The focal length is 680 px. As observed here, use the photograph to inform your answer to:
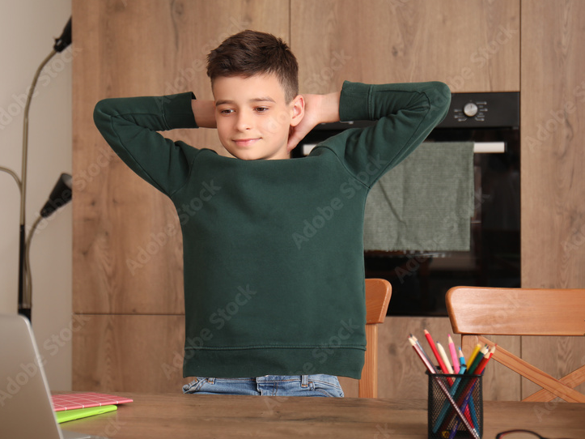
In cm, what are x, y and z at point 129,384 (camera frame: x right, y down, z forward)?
(-53, 54, 219)

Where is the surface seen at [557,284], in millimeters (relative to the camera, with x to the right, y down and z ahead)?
(819, 202, 2155)

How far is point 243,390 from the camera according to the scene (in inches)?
46.5

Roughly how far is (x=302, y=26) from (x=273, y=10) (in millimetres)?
108

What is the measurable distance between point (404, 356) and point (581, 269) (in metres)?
0.60

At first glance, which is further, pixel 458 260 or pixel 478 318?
pixel 458 260

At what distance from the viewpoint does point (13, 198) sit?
280 centimetres

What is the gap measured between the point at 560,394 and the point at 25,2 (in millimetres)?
2603

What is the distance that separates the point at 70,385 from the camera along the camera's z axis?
8.78 feet

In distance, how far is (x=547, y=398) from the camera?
4.04ft

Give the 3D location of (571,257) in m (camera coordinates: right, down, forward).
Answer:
(0.86, 0.12, 2.15)

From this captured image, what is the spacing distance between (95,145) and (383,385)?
1.21 meters

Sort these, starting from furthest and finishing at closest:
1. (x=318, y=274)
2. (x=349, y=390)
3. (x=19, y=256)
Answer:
(x=19, y=256) > (x=349, y=390) > (x=318, y=274)

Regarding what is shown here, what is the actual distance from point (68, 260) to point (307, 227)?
1.91 m

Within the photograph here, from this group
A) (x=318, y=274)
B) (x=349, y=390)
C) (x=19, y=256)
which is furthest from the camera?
(x=19, y=256)

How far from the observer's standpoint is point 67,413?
2.86ft

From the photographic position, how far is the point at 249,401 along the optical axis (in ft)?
3.17

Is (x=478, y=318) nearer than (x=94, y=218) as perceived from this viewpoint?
Yes

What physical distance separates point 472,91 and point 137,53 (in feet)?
3.60

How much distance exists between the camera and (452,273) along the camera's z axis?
2.19 metres

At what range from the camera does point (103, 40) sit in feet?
7.39

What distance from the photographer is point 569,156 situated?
2.17 meters

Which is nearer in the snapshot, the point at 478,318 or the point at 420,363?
the point at 478,318
